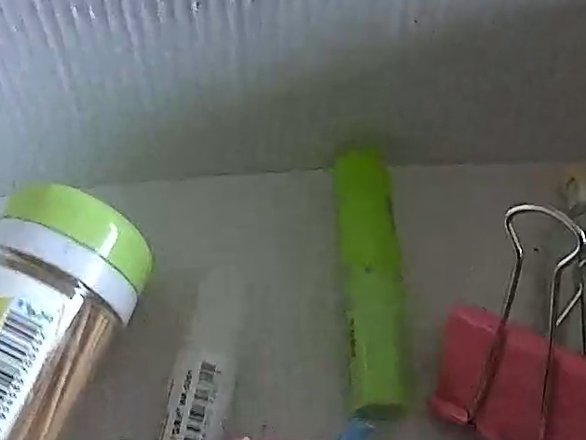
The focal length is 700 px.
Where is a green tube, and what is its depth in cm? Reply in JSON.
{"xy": [361, 176], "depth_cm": 21.1}
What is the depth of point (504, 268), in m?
0.21
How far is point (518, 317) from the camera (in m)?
0.20
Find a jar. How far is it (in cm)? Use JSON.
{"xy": [60, 273], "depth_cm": 17.1}
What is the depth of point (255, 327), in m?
0.21
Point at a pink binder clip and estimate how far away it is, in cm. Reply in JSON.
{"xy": [547, 404], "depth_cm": 16.3}
